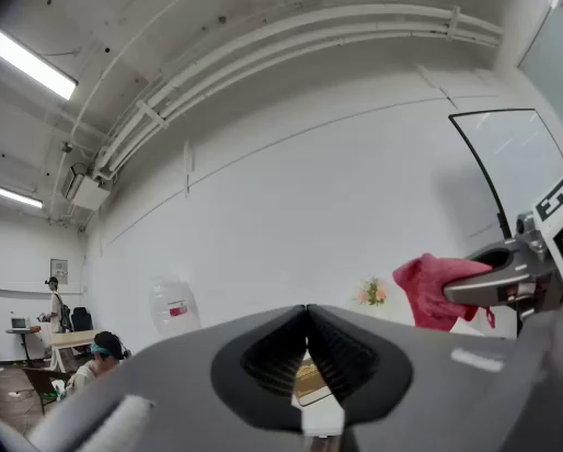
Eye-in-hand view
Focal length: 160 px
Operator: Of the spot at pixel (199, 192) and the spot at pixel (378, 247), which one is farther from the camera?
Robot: the spot at pixel (199, 192)
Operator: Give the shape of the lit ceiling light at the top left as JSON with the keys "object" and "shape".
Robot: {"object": "ceiling light", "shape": "long rectangle"}
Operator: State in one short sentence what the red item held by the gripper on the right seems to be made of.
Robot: It seems to be made of soft fabric.
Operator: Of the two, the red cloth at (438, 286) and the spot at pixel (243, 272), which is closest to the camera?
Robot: the red cloth at (438, 286)
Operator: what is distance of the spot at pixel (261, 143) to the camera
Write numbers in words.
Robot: forty-nine inches
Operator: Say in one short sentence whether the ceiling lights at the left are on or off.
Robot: The ceiling lights are on.
